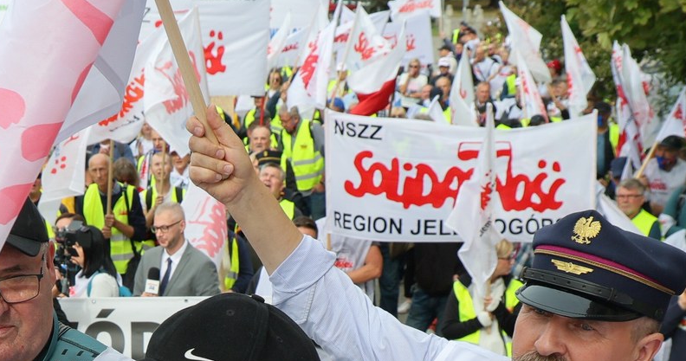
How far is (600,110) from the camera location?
1401 cm

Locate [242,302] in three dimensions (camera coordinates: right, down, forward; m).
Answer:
(-0.18, 0.22, 1.89)

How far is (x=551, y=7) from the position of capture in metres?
19.0

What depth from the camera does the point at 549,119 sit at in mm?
13046

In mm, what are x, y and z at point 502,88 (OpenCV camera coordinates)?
(2684, -1540, 17970)

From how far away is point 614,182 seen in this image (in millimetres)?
11318

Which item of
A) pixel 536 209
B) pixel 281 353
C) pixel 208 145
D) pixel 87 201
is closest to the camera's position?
pixel 281 353

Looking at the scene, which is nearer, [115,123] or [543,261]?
[543,261]

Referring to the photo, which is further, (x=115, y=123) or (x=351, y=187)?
(x=115, y=123)

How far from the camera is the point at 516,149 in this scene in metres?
6.73

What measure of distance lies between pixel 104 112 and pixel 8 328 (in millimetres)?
707

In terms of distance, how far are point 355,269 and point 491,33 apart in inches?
783

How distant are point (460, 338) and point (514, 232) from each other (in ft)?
2.53

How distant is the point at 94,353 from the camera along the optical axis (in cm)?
278

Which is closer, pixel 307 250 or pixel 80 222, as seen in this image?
pixel 307 250

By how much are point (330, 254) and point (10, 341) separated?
820mm

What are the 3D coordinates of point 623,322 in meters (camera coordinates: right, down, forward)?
(0.64, 0.33, 2.43)

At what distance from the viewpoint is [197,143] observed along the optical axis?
236 cm

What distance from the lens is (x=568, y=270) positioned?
2.47 m

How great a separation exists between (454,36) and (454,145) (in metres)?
19.8

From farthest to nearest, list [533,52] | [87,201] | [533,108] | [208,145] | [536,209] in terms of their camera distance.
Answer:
[533,52]
[533,108]
[87,201]
[536,209]
[208,145]

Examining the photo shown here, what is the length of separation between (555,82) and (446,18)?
26.5m

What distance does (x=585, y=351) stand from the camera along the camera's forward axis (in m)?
2.39
